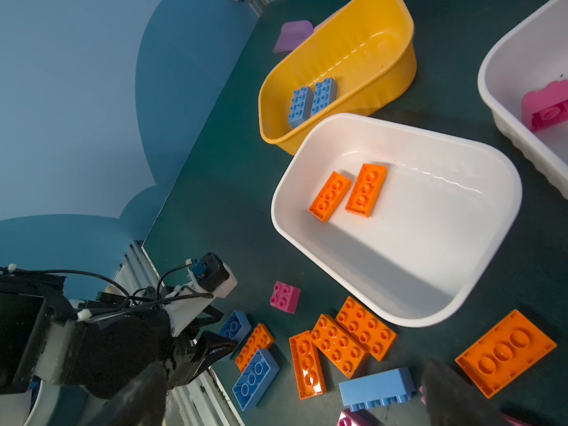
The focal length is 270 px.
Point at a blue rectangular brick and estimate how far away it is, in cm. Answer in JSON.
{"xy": [370, 391], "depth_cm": 25.2}
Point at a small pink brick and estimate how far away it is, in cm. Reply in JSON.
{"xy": [549, 104], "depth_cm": 23.9}
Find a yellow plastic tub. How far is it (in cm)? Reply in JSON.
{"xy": [360, 51], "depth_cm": 44.7}
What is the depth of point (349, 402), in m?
0.26
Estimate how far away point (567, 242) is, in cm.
22.4
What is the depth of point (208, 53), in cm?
70.5
